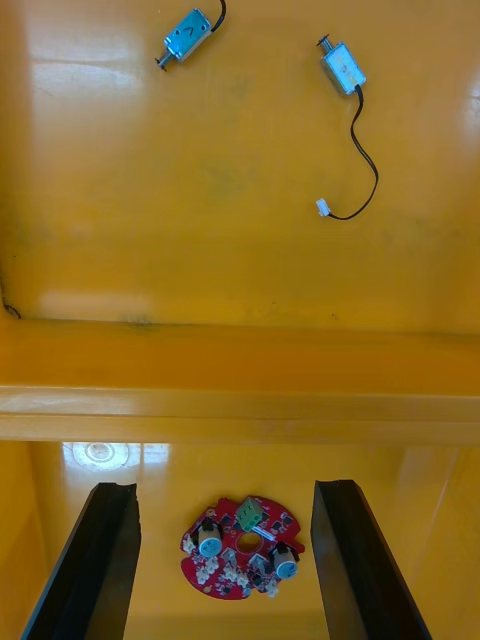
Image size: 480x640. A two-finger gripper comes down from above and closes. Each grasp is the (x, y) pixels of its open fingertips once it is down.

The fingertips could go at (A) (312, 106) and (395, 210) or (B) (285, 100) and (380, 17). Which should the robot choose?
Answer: B

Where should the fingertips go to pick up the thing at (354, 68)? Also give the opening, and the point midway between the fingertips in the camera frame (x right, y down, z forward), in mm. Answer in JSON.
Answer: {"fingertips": [[308, 91], [363, 40]], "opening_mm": 34, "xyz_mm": [51, -119, 189]}

